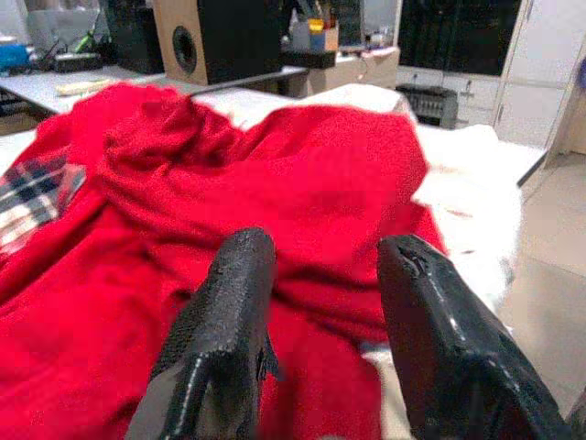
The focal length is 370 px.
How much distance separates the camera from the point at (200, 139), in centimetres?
25.1
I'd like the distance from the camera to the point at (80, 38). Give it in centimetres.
124.3
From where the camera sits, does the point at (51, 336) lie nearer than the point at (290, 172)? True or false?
true
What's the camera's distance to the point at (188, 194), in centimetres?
19.9
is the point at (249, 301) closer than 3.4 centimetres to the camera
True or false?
false
